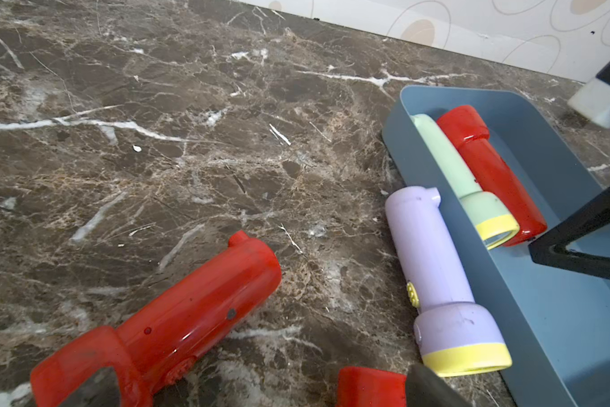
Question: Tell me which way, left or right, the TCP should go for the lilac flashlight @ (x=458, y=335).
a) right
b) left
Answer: a

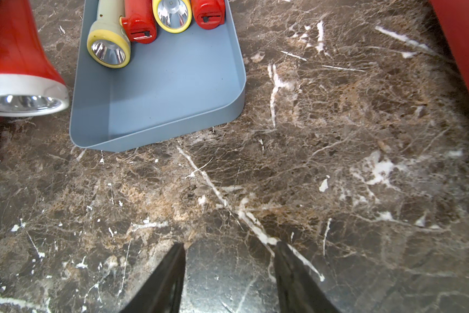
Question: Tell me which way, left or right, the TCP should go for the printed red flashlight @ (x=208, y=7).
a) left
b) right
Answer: a

